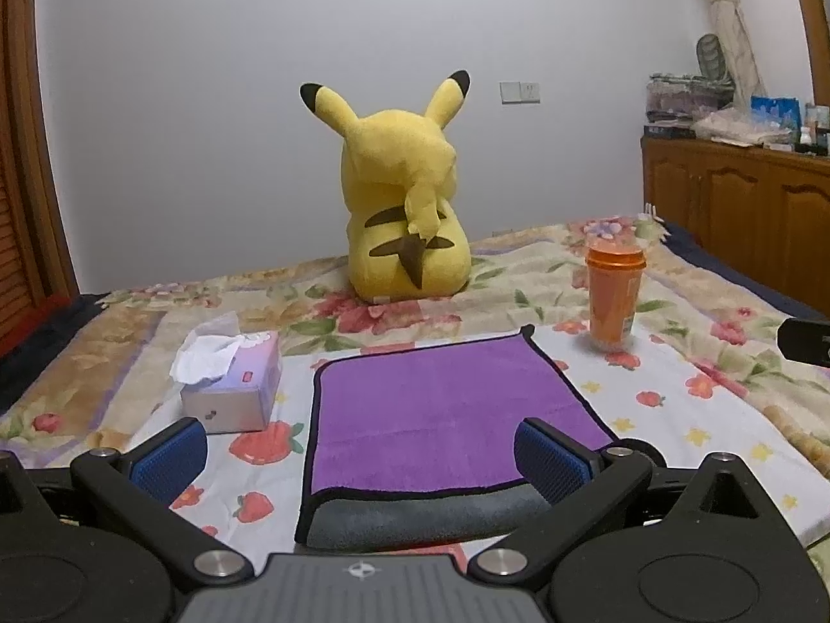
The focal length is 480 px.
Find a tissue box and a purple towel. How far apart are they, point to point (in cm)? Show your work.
Tissue box: pixel (239, 401), depth ≈ 49.8 cm
Purple towel: pixel (422, 424), depth ≈ 48.6 cm
Gap across the image ≈ 19.5 cm
Depth gap = 49.8 − 48.6 = 1.2 cm
Straight-line distance = √(gap across the image² + depth gap²) = √(19.5² + 1.2²) = 19.5 cm
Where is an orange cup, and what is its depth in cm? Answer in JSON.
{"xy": [614, 268], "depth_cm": 53.3}
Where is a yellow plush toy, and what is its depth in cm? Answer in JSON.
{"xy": [407, 241], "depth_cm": 82.7}
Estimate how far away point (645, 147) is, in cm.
179.3
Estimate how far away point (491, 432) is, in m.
0.458
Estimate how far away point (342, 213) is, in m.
1.876
